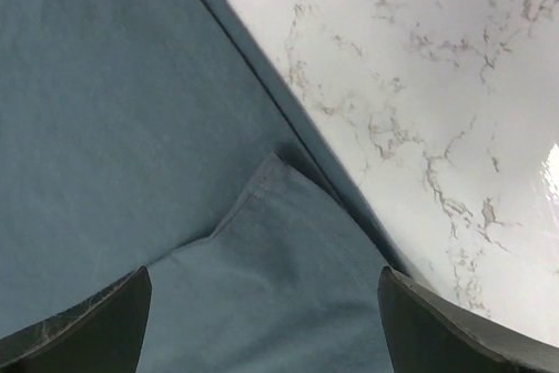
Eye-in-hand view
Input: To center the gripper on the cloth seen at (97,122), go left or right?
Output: left
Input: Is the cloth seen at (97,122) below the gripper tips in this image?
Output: no
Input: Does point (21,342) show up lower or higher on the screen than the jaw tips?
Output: lower
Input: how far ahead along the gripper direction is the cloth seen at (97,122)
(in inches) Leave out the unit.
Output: 5.9
